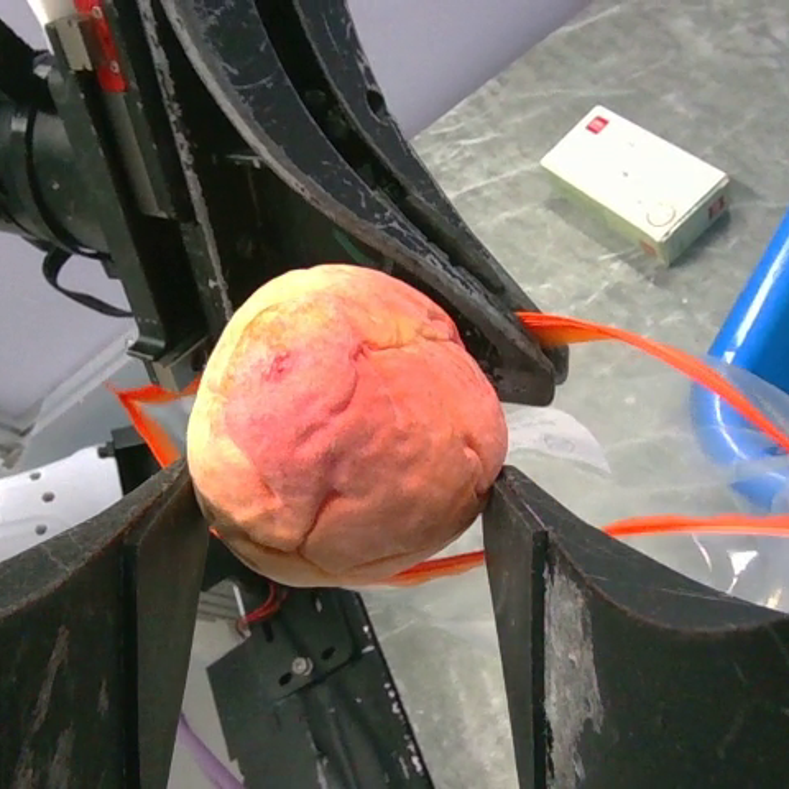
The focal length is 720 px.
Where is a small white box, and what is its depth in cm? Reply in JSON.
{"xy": [638, 181], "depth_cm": 44.7}
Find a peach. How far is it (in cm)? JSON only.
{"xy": [342, 395], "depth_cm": 11.9}
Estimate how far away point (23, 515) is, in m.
0.365
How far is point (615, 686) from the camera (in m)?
0.076
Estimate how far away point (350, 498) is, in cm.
11.9
